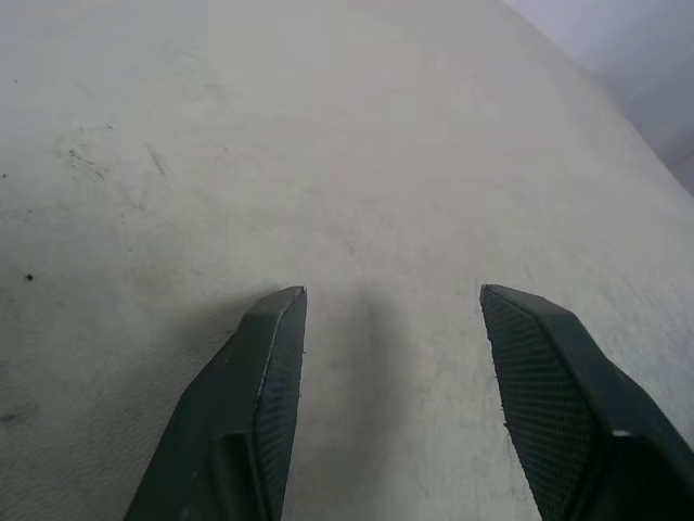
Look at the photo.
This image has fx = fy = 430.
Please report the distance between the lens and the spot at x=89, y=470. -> About 6.8 cm.
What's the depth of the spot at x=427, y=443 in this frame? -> About 11.0 cm.
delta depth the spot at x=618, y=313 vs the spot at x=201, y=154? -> About 11.3 cm.
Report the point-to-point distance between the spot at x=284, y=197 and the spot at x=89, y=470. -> About 8.4 cm.
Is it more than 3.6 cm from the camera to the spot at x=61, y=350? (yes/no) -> Yes.
